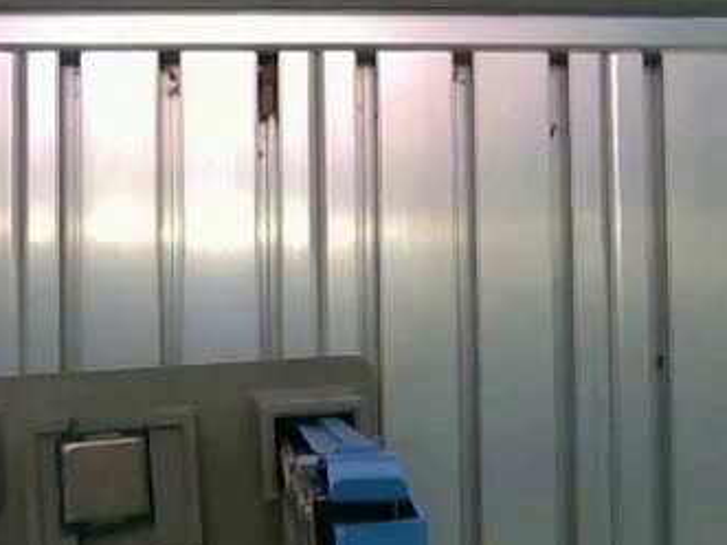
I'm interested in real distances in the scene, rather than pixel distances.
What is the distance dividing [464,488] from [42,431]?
0.169 meters

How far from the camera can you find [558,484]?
362 millimetres

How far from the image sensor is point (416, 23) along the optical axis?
367 mm

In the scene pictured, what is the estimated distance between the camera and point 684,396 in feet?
1.220

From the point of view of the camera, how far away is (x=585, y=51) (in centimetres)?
37.9

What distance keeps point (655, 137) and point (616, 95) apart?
0.024 metres

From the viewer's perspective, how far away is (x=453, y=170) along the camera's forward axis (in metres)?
0.365

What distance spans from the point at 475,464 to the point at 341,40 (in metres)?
0.181

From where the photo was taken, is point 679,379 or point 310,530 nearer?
point 310,530

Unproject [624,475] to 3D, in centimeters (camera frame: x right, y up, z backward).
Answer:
(10.6, -8.4, -36.6)

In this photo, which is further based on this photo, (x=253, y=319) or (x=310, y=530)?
(x=253, y=319)

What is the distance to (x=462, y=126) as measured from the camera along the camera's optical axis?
1.224 ft

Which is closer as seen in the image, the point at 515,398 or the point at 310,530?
the point at 310,530

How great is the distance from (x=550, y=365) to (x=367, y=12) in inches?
6.46

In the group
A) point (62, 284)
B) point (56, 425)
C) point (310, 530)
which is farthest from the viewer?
point (62, 284)

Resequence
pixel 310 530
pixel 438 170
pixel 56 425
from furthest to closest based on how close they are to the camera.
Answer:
pixel 438 170
pixel 56 425
pixel 310 530

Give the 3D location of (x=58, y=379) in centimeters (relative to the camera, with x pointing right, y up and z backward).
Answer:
(-11.8, -4.1, -32.6)

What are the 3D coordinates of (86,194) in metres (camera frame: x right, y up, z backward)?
(-0.111, 0.031, -0.342)

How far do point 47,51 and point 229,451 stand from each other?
0.582 ft

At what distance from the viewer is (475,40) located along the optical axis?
0.370 metres

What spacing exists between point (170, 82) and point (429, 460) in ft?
0.615

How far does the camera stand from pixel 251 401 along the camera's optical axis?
1.102ft

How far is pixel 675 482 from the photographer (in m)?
0.368
